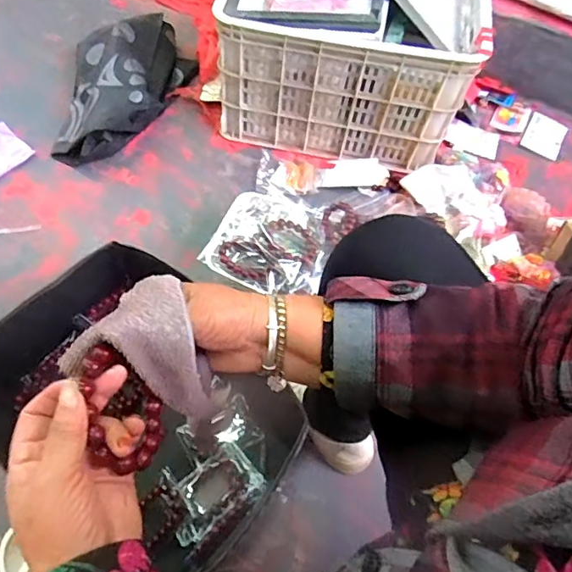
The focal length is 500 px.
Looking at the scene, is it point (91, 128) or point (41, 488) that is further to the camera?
point (91, 128)

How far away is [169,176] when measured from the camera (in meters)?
1.097

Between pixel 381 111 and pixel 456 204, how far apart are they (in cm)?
24.5

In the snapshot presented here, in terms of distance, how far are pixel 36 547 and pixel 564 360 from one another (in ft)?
1.049

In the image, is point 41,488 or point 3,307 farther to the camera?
point 3,307

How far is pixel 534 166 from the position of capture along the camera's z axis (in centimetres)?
118.7

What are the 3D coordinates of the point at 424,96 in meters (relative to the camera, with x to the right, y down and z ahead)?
(0.265, -0.366, 0.970)

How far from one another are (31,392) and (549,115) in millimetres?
1291

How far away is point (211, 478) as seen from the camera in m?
0.745

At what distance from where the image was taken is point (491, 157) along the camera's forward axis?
1217 mm

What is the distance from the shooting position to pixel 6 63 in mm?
1219

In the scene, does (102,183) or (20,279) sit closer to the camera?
(20,279)

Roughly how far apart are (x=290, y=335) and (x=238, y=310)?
0.139 feet

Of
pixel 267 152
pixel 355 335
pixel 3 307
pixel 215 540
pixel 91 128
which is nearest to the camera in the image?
pixel 355 335

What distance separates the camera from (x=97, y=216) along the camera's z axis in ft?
3.279

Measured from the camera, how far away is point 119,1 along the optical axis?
4.710ft

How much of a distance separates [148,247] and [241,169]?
11.17 inches

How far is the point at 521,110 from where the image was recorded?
125.9cm

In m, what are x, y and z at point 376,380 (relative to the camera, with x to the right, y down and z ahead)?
(0.063, 0.066, 0.368)

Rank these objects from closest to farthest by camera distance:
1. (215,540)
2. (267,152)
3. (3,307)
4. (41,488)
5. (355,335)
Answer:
(41,488) < (355,335) < (215,540) < (3,307) < (267,152)

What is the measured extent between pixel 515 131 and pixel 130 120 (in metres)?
0.905

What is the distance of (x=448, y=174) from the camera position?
1.062 metres

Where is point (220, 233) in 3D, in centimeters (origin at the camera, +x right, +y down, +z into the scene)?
(-11.6, -9.4, 88.0)
